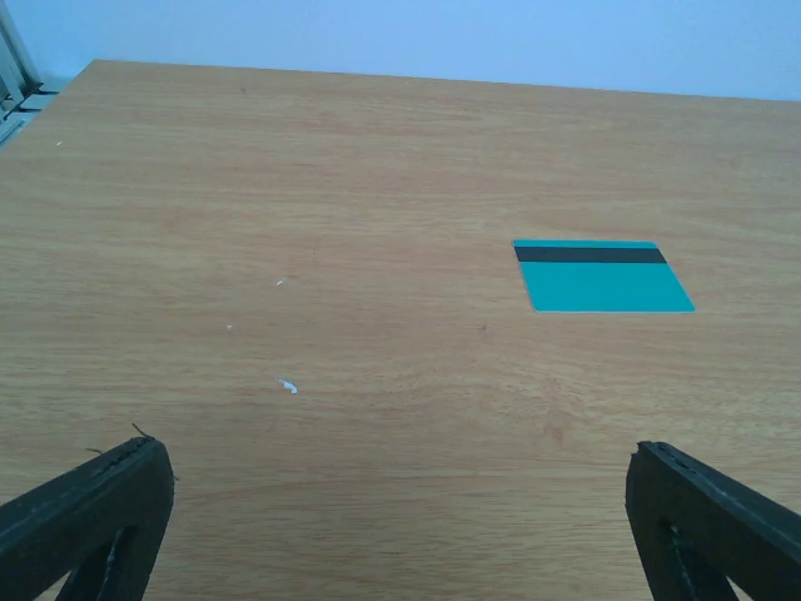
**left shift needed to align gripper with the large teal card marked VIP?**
no

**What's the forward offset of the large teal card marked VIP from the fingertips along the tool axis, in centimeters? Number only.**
17.0

